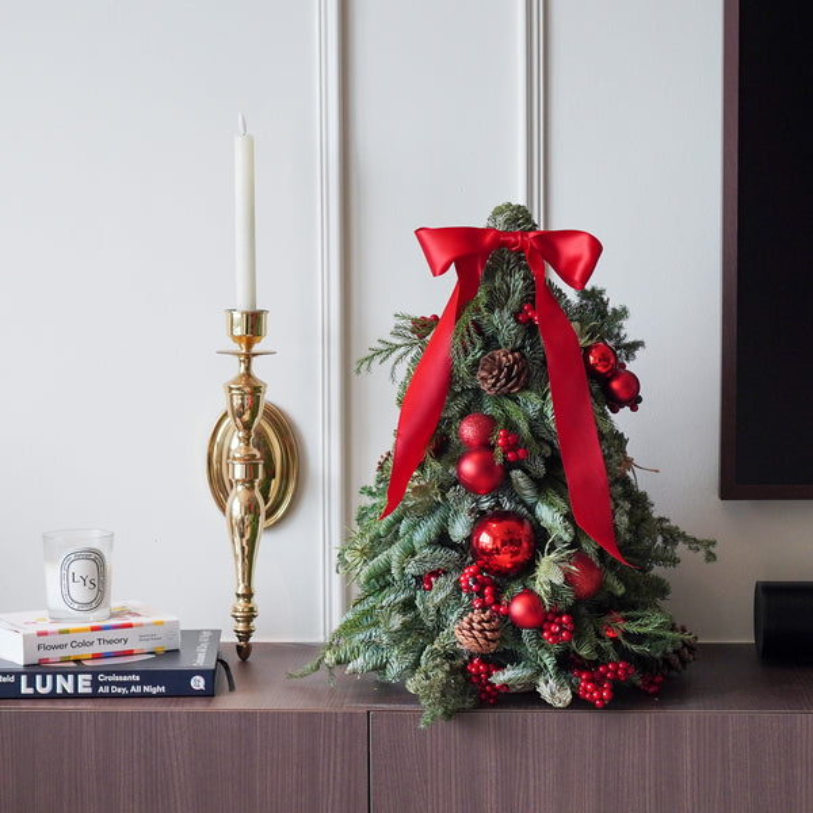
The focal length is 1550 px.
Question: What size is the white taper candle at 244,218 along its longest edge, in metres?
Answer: around 0.209 metres

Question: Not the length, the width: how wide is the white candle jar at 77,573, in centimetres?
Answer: around 6.8 centimetres

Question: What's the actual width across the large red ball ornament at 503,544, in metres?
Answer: around 0.063 metres

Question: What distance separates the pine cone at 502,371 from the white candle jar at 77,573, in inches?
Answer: around 19.0 inches

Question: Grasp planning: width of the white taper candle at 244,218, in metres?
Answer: around 0.020 metres

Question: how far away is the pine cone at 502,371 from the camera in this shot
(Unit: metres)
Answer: around 1.509 metres

